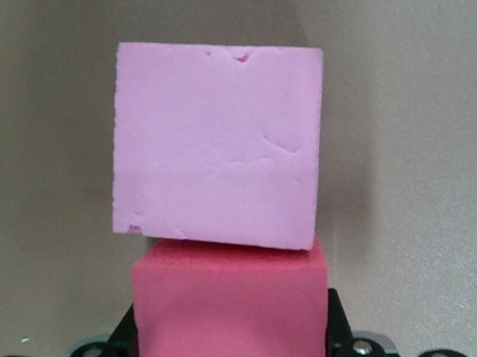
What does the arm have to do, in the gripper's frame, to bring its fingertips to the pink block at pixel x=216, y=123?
Left 0.2 inches, up 2.9 inches and back 1.2 inches.
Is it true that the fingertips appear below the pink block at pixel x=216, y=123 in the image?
Yes.
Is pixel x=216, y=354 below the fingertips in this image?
Yes.
